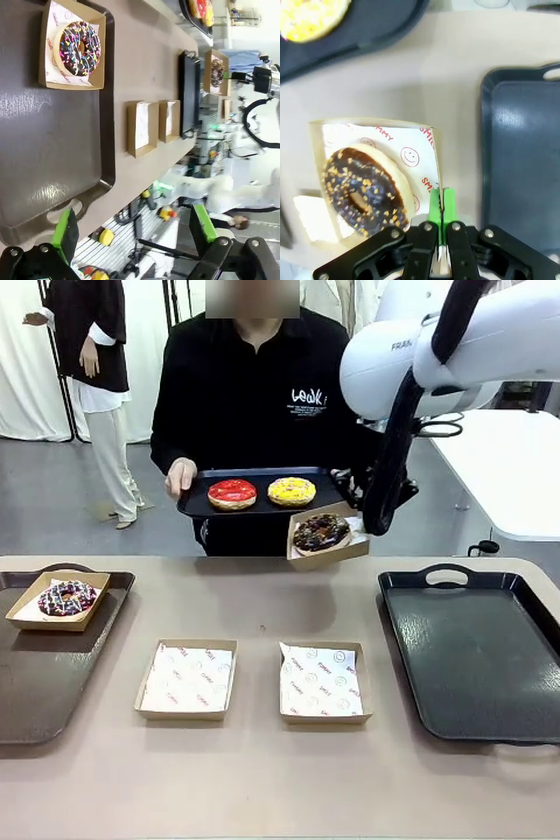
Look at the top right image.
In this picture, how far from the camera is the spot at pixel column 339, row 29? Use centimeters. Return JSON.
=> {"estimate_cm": 31.7}
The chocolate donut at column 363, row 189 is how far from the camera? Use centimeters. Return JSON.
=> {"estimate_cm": 15.1}
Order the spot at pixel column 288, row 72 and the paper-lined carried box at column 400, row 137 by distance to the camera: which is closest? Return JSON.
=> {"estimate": "paper-lined carried box at column 400, row 137"}
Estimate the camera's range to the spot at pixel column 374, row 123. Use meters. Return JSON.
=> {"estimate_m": 0.153}
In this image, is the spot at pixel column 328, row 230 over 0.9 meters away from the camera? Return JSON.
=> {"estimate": false}
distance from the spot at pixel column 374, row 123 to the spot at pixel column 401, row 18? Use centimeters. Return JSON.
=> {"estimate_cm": 23.0}
